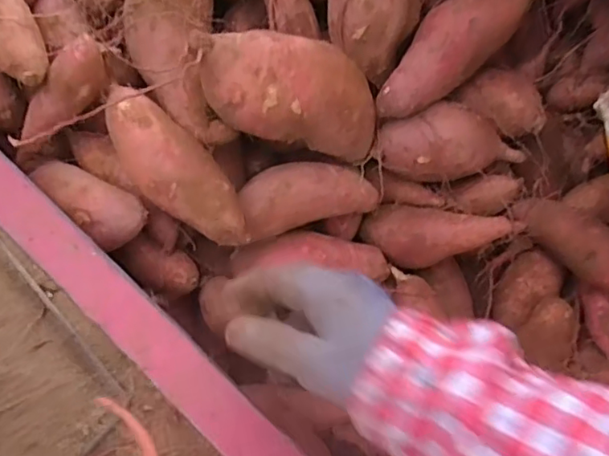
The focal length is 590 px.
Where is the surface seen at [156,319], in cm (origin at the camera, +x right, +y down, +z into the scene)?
(-9.7, 6.0, 38.5)

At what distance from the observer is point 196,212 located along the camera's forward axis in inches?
17.92

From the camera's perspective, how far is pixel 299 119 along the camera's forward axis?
455 mm

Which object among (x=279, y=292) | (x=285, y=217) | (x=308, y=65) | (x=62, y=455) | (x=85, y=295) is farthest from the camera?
(x=62, y=455)

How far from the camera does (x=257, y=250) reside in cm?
52.2

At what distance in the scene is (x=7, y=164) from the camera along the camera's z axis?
42.2 centimetres

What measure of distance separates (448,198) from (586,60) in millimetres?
184

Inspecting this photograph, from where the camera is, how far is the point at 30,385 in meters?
1.194

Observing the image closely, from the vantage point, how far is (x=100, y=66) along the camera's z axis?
45.3 cm

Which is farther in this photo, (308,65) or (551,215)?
(551,215)

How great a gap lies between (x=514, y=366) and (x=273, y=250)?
242 millimetres

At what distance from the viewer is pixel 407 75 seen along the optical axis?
50.2cm

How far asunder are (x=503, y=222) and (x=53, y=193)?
1.202ft

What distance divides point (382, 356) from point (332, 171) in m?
0.231

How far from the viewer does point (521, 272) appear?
1.838ft

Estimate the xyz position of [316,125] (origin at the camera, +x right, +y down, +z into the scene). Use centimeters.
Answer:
(0.9, -8.1, 46.6)

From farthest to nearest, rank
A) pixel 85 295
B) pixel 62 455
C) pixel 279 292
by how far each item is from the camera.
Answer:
pixel 62 455 → pixel 85 295 → pixel 279 292

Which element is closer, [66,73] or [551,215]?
[66,73]

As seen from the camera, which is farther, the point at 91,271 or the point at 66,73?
the point at 66,73

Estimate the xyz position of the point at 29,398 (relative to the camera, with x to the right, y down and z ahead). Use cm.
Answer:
(-55.8, 34.6, 118.7)

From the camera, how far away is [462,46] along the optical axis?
0.500 m

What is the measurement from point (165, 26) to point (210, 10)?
49 millimetres
